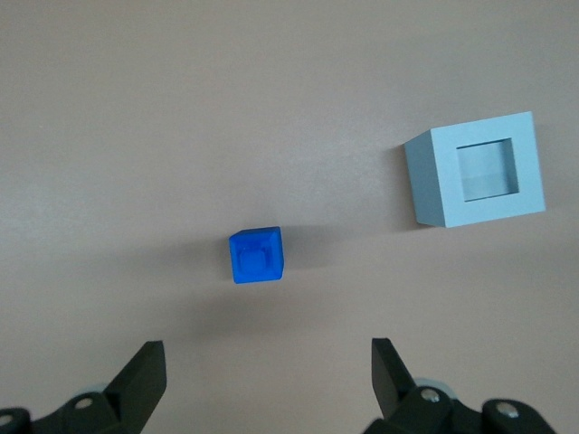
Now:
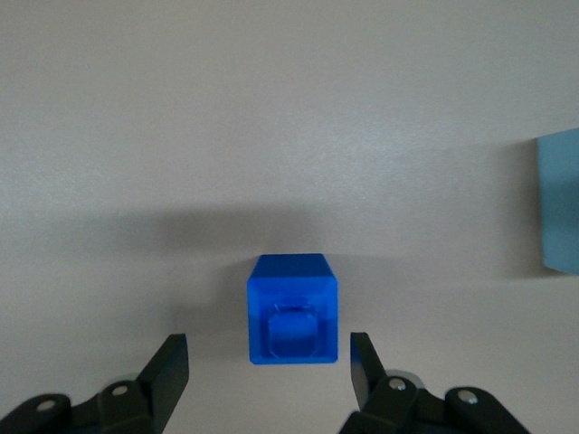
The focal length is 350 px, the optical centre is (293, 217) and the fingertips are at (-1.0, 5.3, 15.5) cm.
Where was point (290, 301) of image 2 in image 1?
[251, 246]
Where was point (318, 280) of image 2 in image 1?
[267, 234]
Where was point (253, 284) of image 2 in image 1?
[232, 239]
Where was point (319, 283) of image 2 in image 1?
[267, 235]
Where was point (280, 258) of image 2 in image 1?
[251, 229]
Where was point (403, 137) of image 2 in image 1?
[322, 150]
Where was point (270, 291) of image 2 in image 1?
[241, 242]
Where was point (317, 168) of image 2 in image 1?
[271, 174]
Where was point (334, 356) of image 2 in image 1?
[279, 275]
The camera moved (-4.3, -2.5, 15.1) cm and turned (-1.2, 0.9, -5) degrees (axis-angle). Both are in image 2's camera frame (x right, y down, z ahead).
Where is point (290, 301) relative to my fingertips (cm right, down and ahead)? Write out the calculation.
Same point in image 1: (251, 246)
Lens distortion: small
Without the rotation = (251, 246) rotated by (1.2, -0.9, 5) degrees = (243, 235)
Disparity in y = 235 − 301 = -66 px
Pixels from centre = 235 − 217 = 18 px
Depth = (focal length × move down − pixels from centre × move ahead) / disparity = (350 × (-2.5) − 18 × 15.1) / (-66) = (-875 − 271.8) / (-66) = -1146.8 / (-66) = 17.4 cm
Right of the camera = (x − centre x) × depth / focal length = (290 − 293) × 17.4 / 350 = -0.1 cm
Down from the camera = (y − centre y) × depth / focal length = (301 − 217) × 17.4 / 350 = 4.2 cm
Offset = (right, down, depth) − fingertips = (-0.1, 4.2, 17.4) − (-1.0, 5.3, 15.5) = (0.9, -1.1, 1.9) cm
Would the fingertips close on that exact spot? no
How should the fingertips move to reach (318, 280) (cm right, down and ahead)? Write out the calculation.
Same point in image 1: (267, 234)
Lens distortion: small
Without the rotation = (267, 234) rotated by (1.2, -0.9, 5) degrees = (260, 224)
Disparity in x = 260 − 318 = -58 px
Pixels from centre = 260 − 293 = -33 px
Depth = (focal length × move right − pixels from centre × move ahead) / disparity = (350 × (-4.3) − (-33) × 15.1) / (-58) = (-1505 − (-498.3)) / (-58) = -1006.7 / (-58) = 17.4 cm
Right of the camera = (x − centre x) × depth / focal length = (318 − 293) × 17.4 / 350 = 1.2 cm
Down from the camera = (y − centre y) × depth / focal length = (280 − 217) × 17.4 / 350 = 3.1 cm
Offset = (right, down, depth) − fingertips = (1.2, 3.1, 17.4) − (-1.0, 5.3, 15.5) = (2.2, -2.2, 1.9) cm
Would the fingertips close on that exact spot? no
